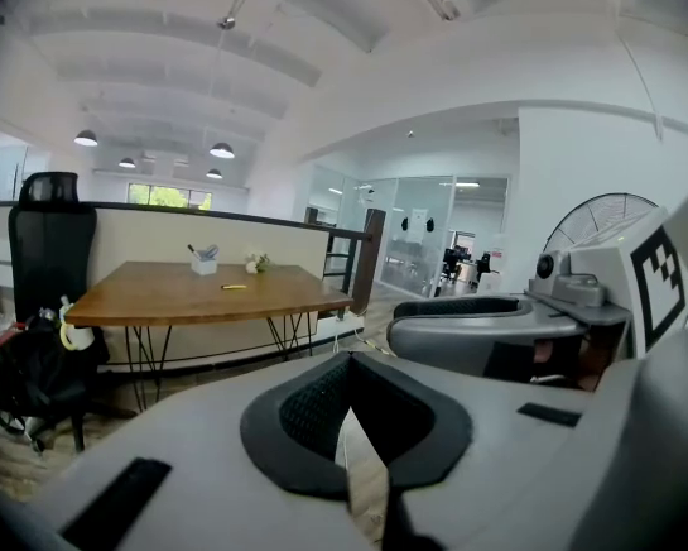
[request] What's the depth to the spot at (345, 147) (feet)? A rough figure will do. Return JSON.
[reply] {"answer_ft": 8}
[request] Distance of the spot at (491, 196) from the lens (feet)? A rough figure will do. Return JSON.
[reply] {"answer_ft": 10}
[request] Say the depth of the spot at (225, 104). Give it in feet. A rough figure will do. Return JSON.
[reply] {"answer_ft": 9}
